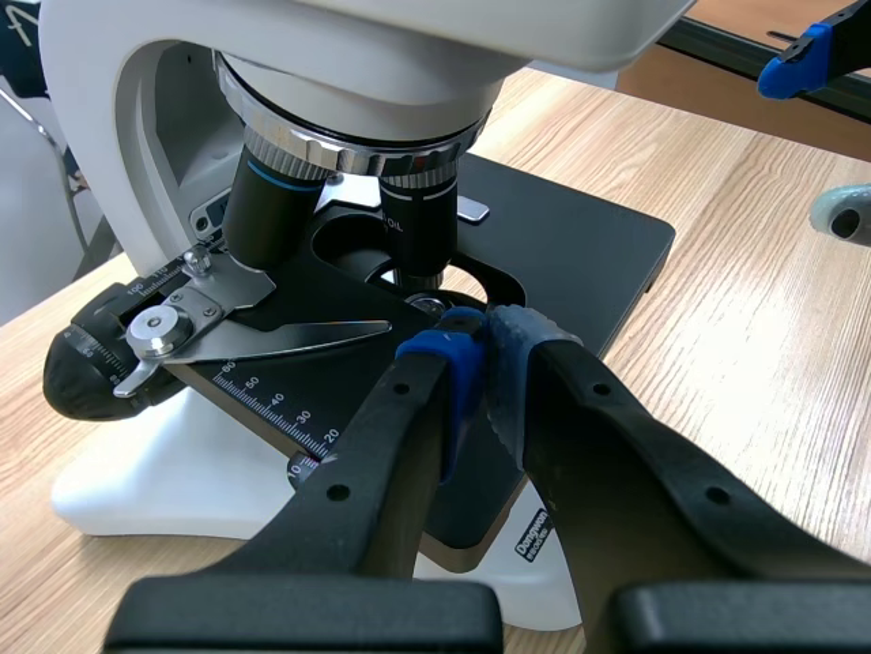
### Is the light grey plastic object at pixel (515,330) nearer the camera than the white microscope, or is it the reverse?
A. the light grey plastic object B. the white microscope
A. the light grey plastic object

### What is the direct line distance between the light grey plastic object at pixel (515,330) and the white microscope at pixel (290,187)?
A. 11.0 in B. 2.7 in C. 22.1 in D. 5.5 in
B. 2.7 in

